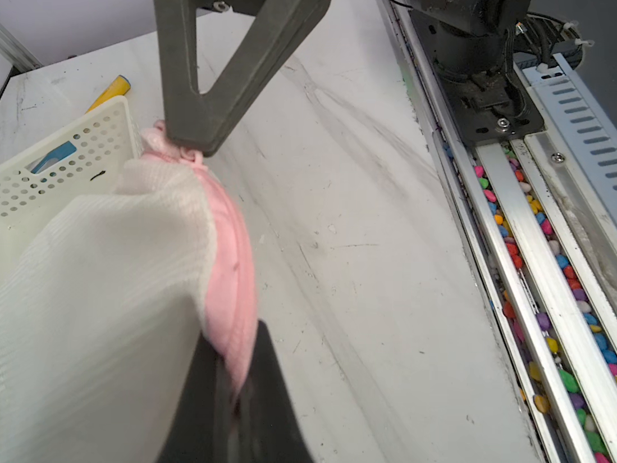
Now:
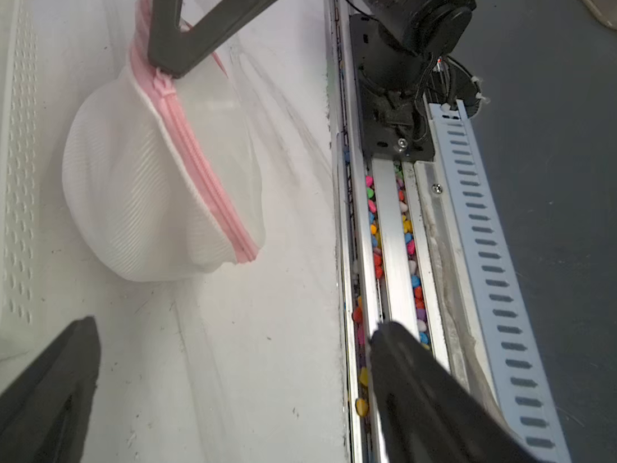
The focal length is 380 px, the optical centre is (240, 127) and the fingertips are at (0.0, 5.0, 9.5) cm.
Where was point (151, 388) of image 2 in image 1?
[326, 417]
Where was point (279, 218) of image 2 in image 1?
[397, 234]
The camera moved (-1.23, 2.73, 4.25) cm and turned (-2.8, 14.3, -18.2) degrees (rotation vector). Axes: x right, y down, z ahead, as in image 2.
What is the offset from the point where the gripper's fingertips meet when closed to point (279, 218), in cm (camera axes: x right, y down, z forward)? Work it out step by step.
Same point in image 1: (397, 234)
Lens distortion: small, but non-square pixels can throw off triangulation
Depth by eye ≈ 34.4 cm
Right of the camera ≈ 3.5 cm
Down from the camera ≈ 7.7 cm
From the fingertips = (right, down, depth) - fingertips = (3.5, 7.7, 34.4) - (0.0, 5.0, 9.5) = (3.5, 2.7, 24.9) cm
If I closed now, would that point be between the fingertips? no
